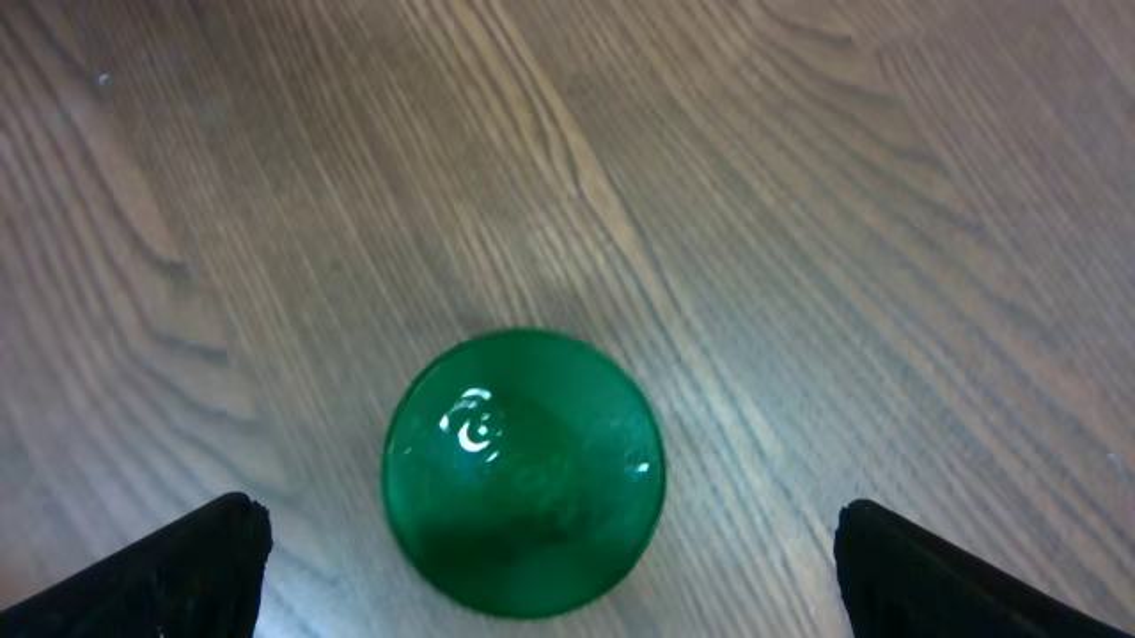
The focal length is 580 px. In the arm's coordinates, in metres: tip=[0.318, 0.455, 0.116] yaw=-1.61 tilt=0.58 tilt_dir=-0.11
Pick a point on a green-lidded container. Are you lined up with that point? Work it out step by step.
Green-lidded container: pixel (525, 459)
Where the gripper would land: (555, 494)
Error right in the picture: about -0.007 m
Error up in the picture: about 0.008 m
Picture right, in the arm's axes = (cos(yaw), sin(yaw)) = (cos(-1.61), sin(-1.61)) = (-0.039, -0.999)
Picture up, in the arm's axes = (-sin(yaw), cos(yaw)) = (0.999, -0.039)
Move = error right * picture right + error up * picture up = -0.007 * (-0.039, -0.999) + 0.008 * (0.999, -0.039) = (0.008, 0.007) m
Goal = tip + move = (0.318, 0.455) + (0.008, 0.007) = (0.326, 0.462) m
Distance to move = sqrt(0.008^2 + 0.007^2) = 0.011 m
Lined up (within 0.02 m)? 0.011 < 0.02, so yes
